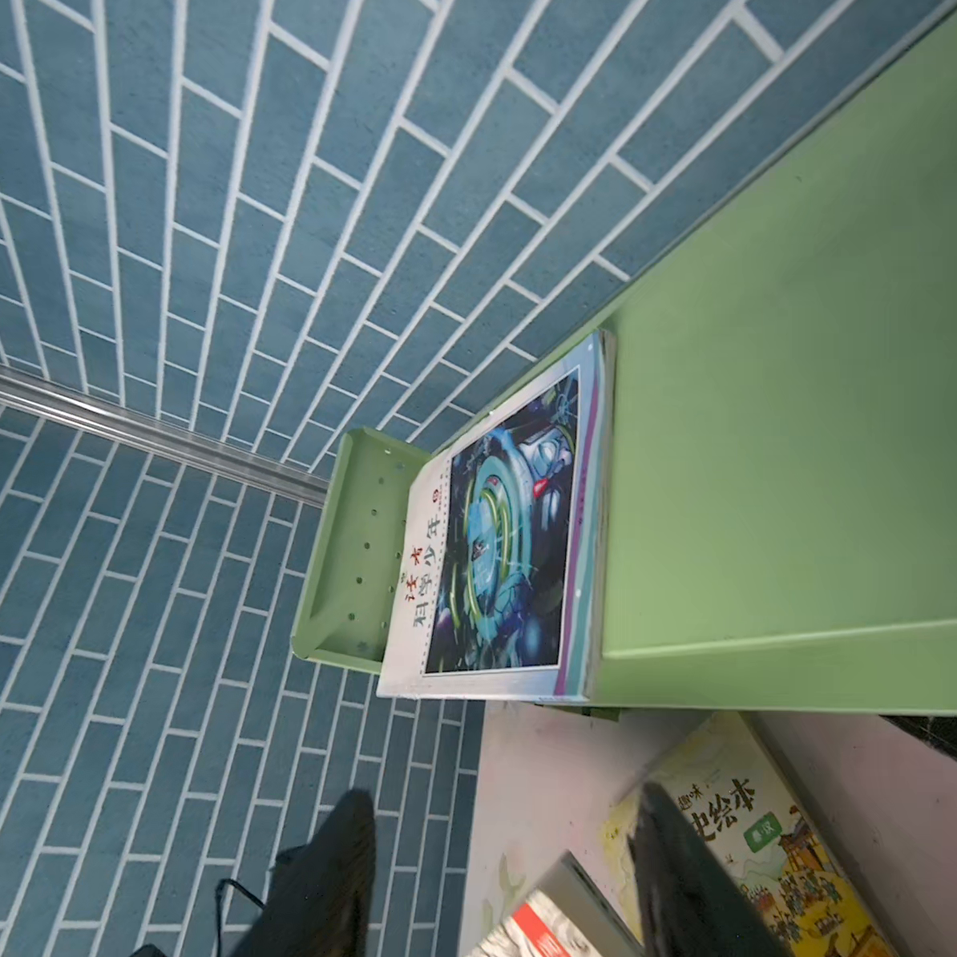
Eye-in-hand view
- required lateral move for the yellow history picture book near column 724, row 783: right
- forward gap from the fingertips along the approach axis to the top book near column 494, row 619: 19.9 centimeters
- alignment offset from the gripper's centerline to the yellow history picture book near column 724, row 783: right: 18.9 centimeters, down: 29.6 centimeters
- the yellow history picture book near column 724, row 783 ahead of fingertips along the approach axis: 22.9 centimeters
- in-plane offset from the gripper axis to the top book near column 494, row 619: right: 0.4 centimeters, down: 11.8 centimeters
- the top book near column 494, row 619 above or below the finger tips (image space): above
